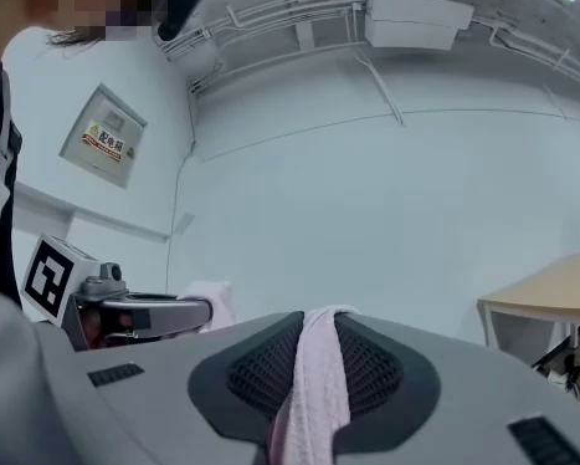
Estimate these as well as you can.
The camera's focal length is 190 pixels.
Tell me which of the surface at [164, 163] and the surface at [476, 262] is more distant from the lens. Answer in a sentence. Between the surface at [164, 163] and the surface at [476, 262], the one lying at greater depth is the surface at [164, 163].
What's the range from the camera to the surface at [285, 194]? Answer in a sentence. The range from the camera to the surface at [285, 194] is 115 cm.
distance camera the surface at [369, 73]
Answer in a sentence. The surface at [369, 73] lies at roughly 116 cm from the camera.
